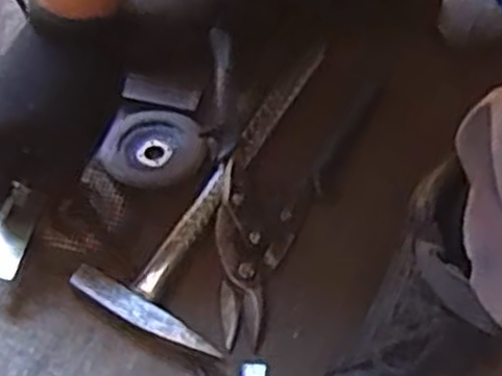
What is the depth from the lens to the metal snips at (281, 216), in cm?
59.8
